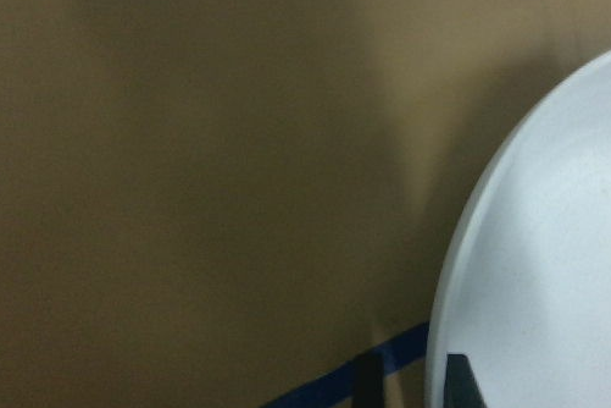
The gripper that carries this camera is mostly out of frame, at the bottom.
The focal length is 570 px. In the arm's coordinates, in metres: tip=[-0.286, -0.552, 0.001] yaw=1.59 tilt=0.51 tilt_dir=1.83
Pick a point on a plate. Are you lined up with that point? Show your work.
Plate: at (609, 257)
Going straight down, the gripper lands at: (398, 382)
Error right in the picture ≈ 0.087 m
Error up in the picture ≈ 0.030 m
Picture right, in the arm's axes = (cos(yaw), sin(yaw)) = (cos(1.59), sin(1.59)) = (-0.019, 1.000)
Picture up, in the arm's axes = (-sin(yaw), cos(yaw)) = (-1.000, -0.019)
Move = error right × picture right + error up × picture up = 0.087 × (-0.019, 1.000) + 0.030 × (-1.000, -0.019) = (-0.032, 0.086) m
New position = tip + move = (-0.286, -0.552) + (-0.032, 0.086) = (-0.318, -0.466) m
Length of the move = √((-0.032)² + 0.086²) = 0.092 m
Lined up (within 0.02 m)? 0.092 ≥ 0.02, so no
